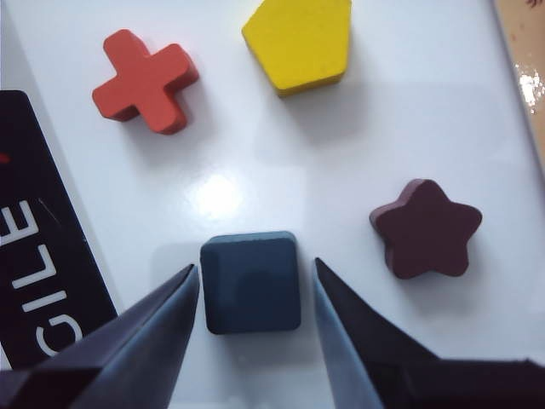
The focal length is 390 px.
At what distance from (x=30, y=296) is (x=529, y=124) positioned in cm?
22.9

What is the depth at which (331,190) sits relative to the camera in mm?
141

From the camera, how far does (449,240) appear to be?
129mm

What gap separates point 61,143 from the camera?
0.144m

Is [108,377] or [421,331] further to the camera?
[421,331]

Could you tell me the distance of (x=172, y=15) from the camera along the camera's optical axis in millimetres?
138

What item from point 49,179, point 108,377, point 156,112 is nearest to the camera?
point 108,377

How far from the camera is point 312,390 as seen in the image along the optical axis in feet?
0.491

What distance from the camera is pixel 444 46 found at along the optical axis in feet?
0.437

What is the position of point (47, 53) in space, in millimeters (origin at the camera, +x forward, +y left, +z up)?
(141, 84, 54)

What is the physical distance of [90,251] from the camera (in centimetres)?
19.0

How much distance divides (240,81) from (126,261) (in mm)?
80

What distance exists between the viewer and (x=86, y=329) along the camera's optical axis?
19.4 cm

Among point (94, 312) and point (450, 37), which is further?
point (94, 312)

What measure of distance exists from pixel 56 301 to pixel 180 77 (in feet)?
0.442

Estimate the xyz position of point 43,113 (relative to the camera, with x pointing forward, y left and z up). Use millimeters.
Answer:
(184, 111, 42)

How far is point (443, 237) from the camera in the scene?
0.129 m

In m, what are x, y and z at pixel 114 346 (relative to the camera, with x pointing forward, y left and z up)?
(0.068, 0.028, -0.025)

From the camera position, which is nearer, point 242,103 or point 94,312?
point 242,103

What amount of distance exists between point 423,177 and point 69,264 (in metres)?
0.167

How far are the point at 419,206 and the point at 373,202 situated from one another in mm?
17

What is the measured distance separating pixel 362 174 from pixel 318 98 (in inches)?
1.24

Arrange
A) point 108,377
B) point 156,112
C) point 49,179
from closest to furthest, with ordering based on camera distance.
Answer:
point 108,377 < point 156,112 < point 49,179
